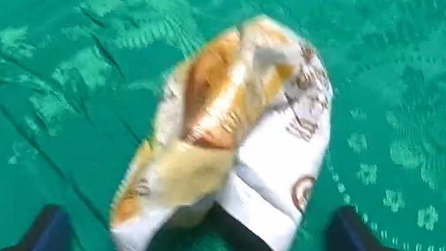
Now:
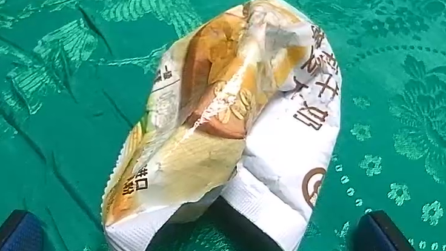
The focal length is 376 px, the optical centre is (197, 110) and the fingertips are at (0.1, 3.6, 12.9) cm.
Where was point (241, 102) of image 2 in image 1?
[231, 117]
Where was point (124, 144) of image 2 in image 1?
[133, 160]
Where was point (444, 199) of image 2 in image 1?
[440, 204]
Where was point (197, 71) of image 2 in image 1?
[197, 92]
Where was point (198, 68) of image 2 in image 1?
[198, 89]
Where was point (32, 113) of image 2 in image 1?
[51, 134]
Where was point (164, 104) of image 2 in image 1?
[169, 123]
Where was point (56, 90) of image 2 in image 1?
[73, 113]
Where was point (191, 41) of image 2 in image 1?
[192, 64]
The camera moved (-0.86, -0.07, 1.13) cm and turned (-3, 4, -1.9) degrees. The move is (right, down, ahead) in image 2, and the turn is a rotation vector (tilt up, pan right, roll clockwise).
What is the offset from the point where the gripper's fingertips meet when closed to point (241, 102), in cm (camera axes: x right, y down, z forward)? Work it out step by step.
In image 1: (231, 117)
Lens distortion: small
Without the rotation = (231, 117) rotated by (3, -4, 1.9) degrees = (205, 98)
Parallax in x = 205 - 241 = -36 px
Pixels from centre = 205 - 197 = 8 px
Depth = (focal length × move right - pixels from centre × move ahead) / parallax = (376 × (-0.86) - 8 × 1.13) / (-36) = (-323.36 - 9.04) / (-36) = -332.4 / (-36) = 9.2 cm
Right of the camera = (x - centre x) × depth / focal length = (241 - 197) × 9.2 / 376 = 1.1 cm
Down from the camera = (y - centre y) × depth / focal length = (102 - 110) × 9.2 / 376 = -0.2 cm
From the fingertips = (right, down, depth) - fingertips = (1.1, -0.2, 9.2) - (0.1, 3.6, 12.9) = (1.0, -3.8, -3.7) cm
Would closing now pinch that exact spot? no
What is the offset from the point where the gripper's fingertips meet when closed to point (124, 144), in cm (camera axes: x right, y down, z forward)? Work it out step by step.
In image 1: (133, 160)
Lens distortion: small
Without the rotation = (133, 160) rotated by (3, -4, 1.9) degrees = (105, 138)
Parallax in x = 105 - 124 = -19 px
Pixels from centre = 105 - 197 = -92 px
Depth = (focal length × move right - pixels from centre × move ahead) / parallax = (376 × (-0.86) - (-92) × 1.13) / (-19) = (-323.36 - (-103.96)) / (-19) = -219.4 / (-19) = 11.5 cm
Right of the camera = (x - centre x) × depth / focal length = (124 - 197) × 11.5 / 376 = -2.2 cm
Down from the camera = (y - centre y) × depth / focal length = (144 - 110) × 11.5 / 376 = 1.0 cm
From the fingertips = (right, down, depth) - fingertips = (-2.2, 1.0, 11.5) - (0.1, 3.6, 12.9) = (-2.3, -2.6, -1.4) cm
Would closing now pinch that exact spot? no
